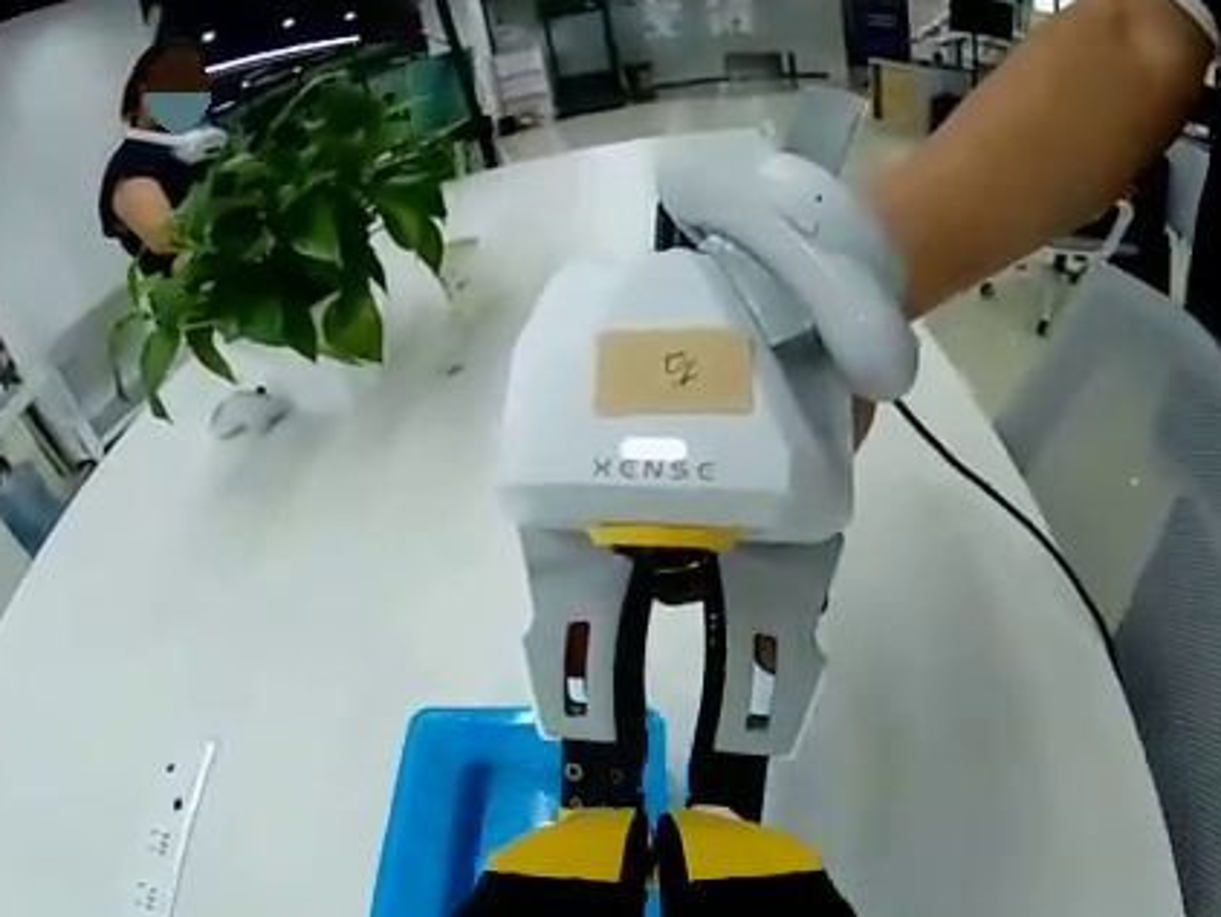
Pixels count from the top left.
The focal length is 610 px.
<question>Stretching a string straight from the camera to each, which of the small beige label at 652,371 or the potted plant at 279,177 needs less string?</question>
<answer>the small beige label</answer>
<question>Which way would a fan aimed from the potted plant at 279,177 at the small beige label at 652,371 push the air, right or left as seen by the camera?</question>
<answer>right</answer>
<question>Would a camera move just long enough to touch the potted plant at 279,177 be too short to touch the small beige label at 652,371?</question>
<answer>no</answer>
<question>To carry the small beige label at 652,371 over to the potted plant at 279,177, should the arm head toward the right side of the frame?</question>
<answer>no</answer>
